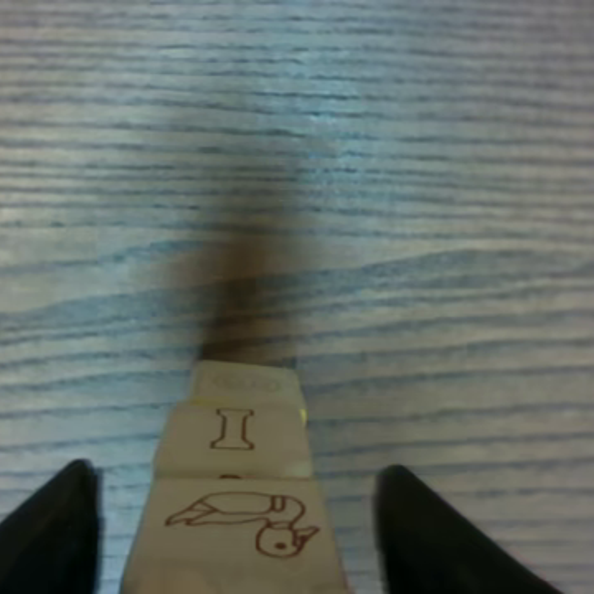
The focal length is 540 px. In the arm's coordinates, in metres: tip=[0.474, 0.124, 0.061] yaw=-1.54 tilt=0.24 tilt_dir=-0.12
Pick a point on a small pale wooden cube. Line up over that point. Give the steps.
Small pale wooden cube: pixel (220, 443)
Spot straight below the gripper: (249, 491)
Offset right in the picture ≈ -0.006 m
Offset up in the picture ≈ 0.003 m
Picture right, in the arm's axes = (cos(yaw), sin(yaw)) = (cos(-1.54), sin(-1.54)) = (0.031, -1.000)
Picture up, in the arm's axes = (-sin(yaw), cos(yaw)) = (1.000, 0.031)
Move = offset right × picture right + offset up × picture up = -0.006 × (0.031, -1.000) + 0.003 × (1.000, 0.031) = (0.003, 0.006) m
Goal = tip + move = (0.474, 0.124) + (0.003, 0.006) = (0.477, 0.130) m
Length of the move = √(0.003² + 0.006²) = 0.007 m
Lined up already (within 0.02 m)? 0.007 < 0.02, so yes
